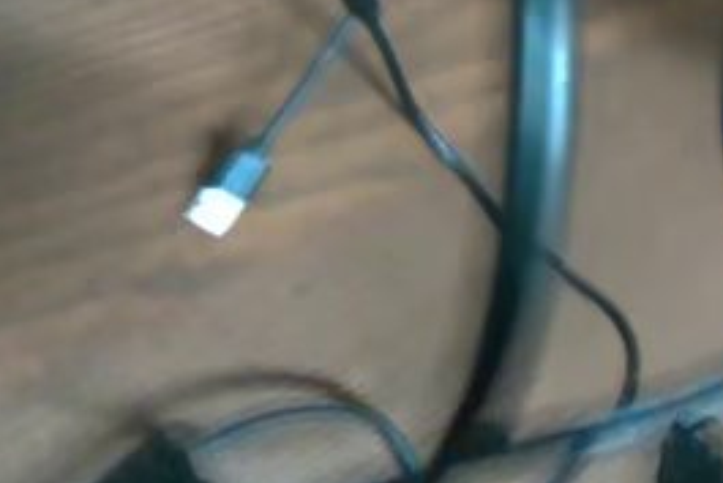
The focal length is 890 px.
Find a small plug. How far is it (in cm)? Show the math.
Position in the image: (225, 197)
Opposite edges: (203, 228), (256, 148)
Size in the image = sqrt((256 - 203)^2 + (228 - 148)^2) = 96 px
Physical size: about 3.4 cm
Depth = focal length * physical size / size in the image = 890 * 3.4 / 96 = 31.5 cm
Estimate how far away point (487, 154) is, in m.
0.355
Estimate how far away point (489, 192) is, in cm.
34.9
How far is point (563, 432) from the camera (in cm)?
32.4
